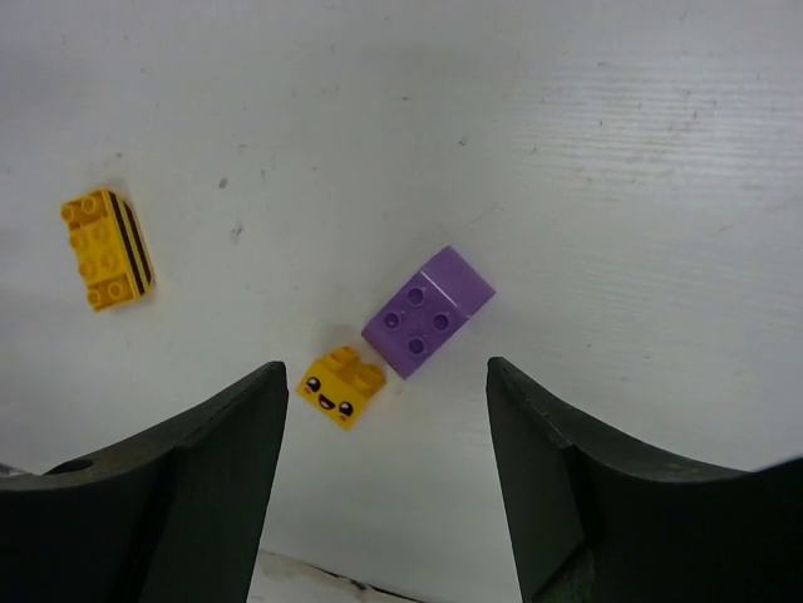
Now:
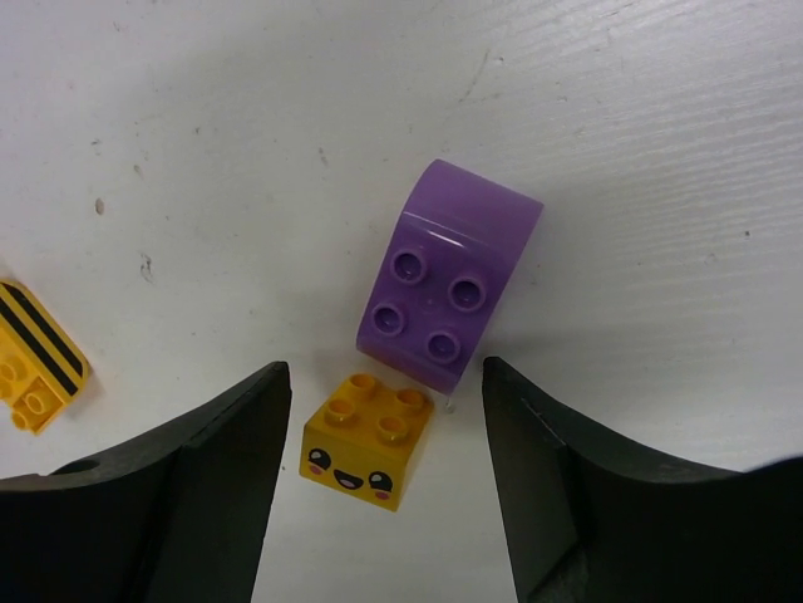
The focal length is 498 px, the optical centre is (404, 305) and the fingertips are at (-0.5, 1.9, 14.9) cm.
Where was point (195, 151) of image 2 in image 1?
[307, 180]
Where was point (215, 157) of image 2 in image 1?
[318, 189]
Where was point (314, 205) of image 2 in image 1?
[368, 240]
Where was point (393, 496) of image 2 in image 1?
[349, 420]
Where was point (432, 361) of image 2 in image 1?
[406, 352]
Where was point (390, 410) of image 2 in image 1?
[363, 374]
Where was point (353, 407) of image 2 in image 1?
[342, 362]
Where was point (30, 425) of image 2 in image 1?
[99, 303]
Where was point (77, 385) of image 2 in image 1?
[145, 289]
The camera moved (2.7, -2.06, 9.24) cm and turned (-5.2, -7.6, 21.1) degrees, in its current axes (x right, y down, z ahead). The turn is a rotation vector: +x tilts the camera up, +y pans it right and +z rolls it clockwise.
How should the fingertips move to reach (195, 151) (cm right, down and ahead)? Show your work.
Same point in image 1: (307, 180)
Lens distortion: small
With the camera's turn undone = (307, 180) rotated by (5.2, 7.6, -21.1) degrees = (325, 167)
Disparity in x = 325 - 195 = 130 px
Pixels from centre = 325 - 404 = -79 px
Depth = (focal length * move right - pixels from centre * move ahead) / disparity = (498 * 2.7 - (-79) * 9.24) / 130 = (1344.6 - (-729.96)) / 130 = 2074.56 / 130 = 16.0 cm
Right of the camera = (x - centre x) * depth / focal length = (195 - 404) * 16.0 / 498 = -6.7 cm
Down from the camera = (y - centre y) * depth / focal length = (151 - 305) * 16.0 / 498 = -4.9 cm
Offset = (right, down, depth) - fingertips = (-6.7, -4.9, 16.0) - (-0.5, 1.9, 14.9) = (-6.2, -6.8, 1.1) cm
Between the fingers? no
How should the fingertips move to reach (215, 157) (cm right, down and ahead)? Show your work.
Same point in image 1: (318, 189)
Lens distortion: small
With the camera's turn undone = (318, 189) rotated by (5.2, 7.6, -21.1) degrees = (338, 171)
Disparity in x = 338 - 215 = 123 px
Pixels from centre = 338 - 404 = -66 px
Depth = (focal length * move right - pixels from centre * move ahead) / disparity = (498 * 2.7 - (-66) * 9.24) / 123 = (1344.6 - (-609.84)) / 123 = 1954.44 / 123 = 15.9 cm
Right of the camera = (x - centre x) * depth / focal length = (215 - 404) * 15.9 / 498 = -6.0 cm
Down from the camera = (y - centre y) * depth / focal length = (157 - 305) * 15.9 / 498 = -4.7 cm
Offset = (right, down, depth) - fingertips = (-6.0, -4.7, 15.9) - (-0.5, 1.9, 14.9) = (-5.5, -6.6, 1.0) cm
Between the fingers? no
